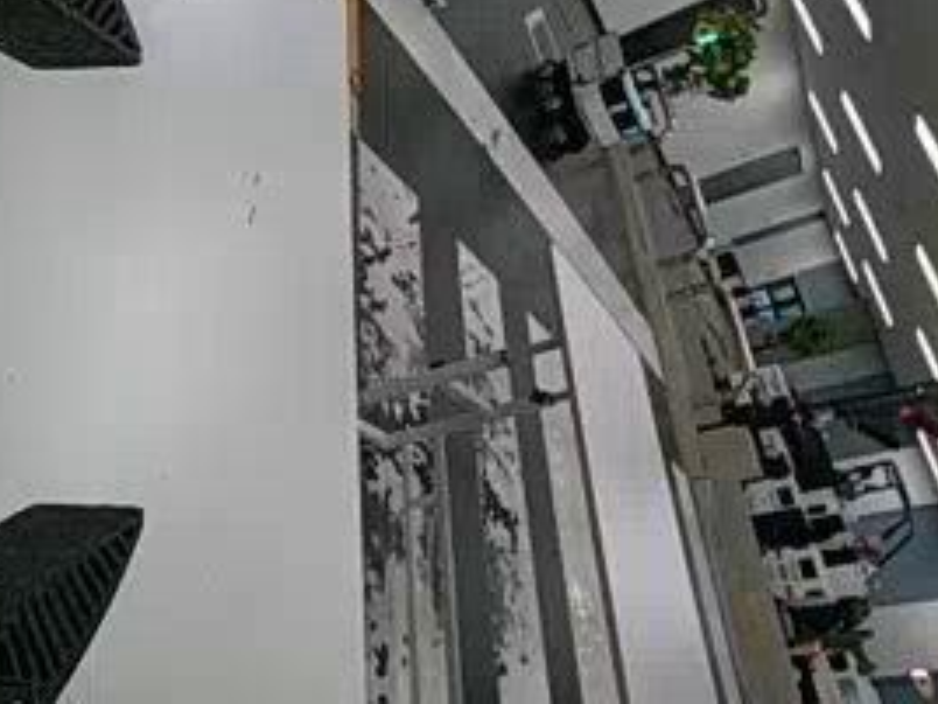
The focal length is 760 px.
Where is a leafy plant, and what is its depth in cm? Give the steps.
Pixel: (712, 75)
Edge pixels: (706, 94), (718, 7)
Span in the image = √((718 − 706)² + (94 − 7)²) = 88 px
Actual span ≈ 87.8 cm
Depth = focal length × actual span ÷ span in the image = 760 × 87.8 ÷ 88 = 758.3 cm
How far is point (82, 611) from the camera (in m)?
0.151
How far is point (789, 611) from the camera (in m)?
8.163
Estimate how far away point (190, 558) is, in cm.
43.3
